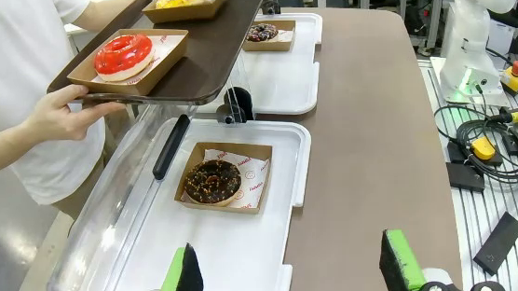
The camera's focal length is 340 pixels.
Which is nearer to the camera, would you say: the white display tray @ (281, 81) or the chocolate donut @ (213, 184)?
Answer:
The chocolate donut
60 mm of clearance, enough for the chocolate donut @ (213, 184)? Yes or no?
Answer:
No
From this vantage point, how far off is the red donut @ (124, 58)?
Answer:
409 mm
